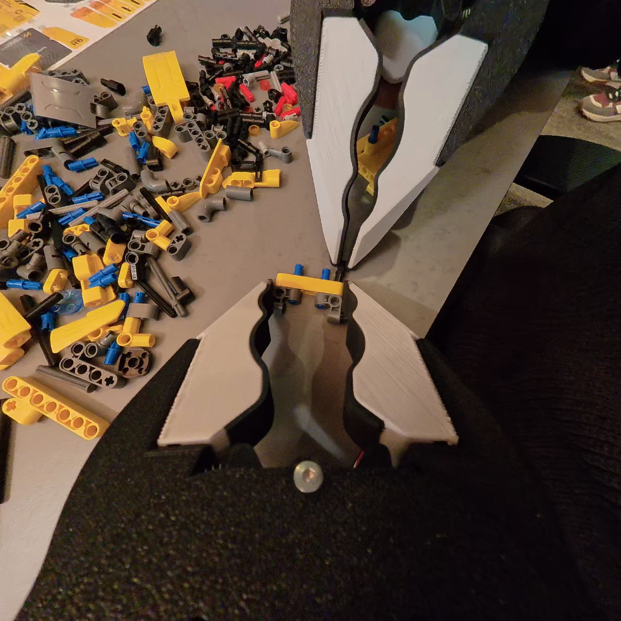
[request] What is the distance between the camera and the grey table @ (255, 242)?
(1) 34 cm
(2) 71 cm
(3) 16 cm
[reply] 3
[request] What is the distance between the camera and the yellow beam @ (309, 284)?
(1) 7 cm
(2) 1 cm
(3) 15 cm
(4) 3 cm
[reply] 3
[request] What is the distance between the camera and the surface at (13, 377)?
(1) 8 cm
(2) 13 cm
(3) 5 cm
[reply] 2
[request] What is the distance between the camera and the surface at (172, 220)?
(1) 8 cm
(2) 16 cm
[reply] 2
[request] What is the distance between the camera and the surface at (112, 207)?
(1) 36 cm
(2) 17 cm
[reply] 2
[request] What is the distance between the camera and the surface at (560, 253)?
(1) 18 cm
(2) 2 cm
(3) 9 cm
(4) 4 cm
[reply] 1
